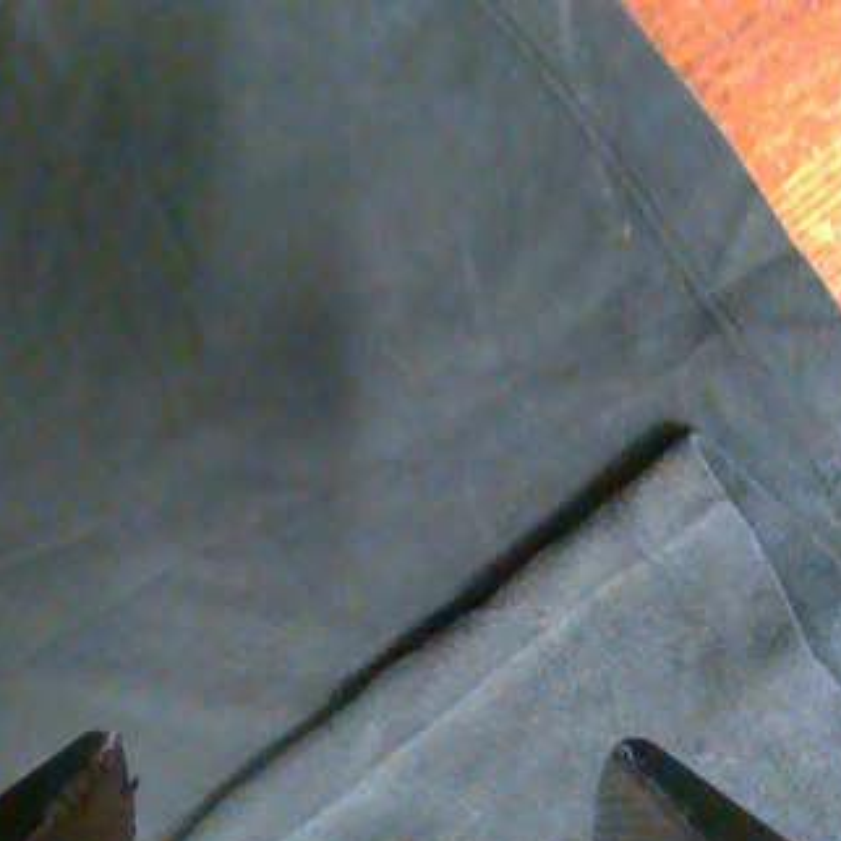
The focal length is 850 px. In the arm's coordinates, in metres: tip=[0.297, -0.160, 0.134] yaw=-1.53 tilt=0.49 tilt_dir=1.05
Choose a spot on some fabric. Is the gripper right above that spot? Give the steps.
Fabric: at (285, 283)
Where the gripper would land: (589, 514)
Offset right in the picture ≈ -0.092 m
Offset up in the picture ≈ 0.061 m
Picture right, in the arm's axes = (cos(yaw), sin(yaw)) = (cos(-1.53), sin(-1.53)) = (0.041, -0.999)
Picture up, in the arm's axes = (-sin(yaw), cos(yaw)) = (0.999, 0.041)
Move = offset right * picture right + offset up * picture up = -0.092 * (0.041, -0.999) + 0.061 * (0.999, 0.041) = (0.057, 0.094) m
New position = tip + move = (0.297, -0.160) + (0.057, 0.094) = (0.354, -0.066) m
Length of the move = sqrt(0.057^2 + 0.094^2) = 0.110 m
Lined up (within 0.02 m)? 0.110 >= 0.02, so no
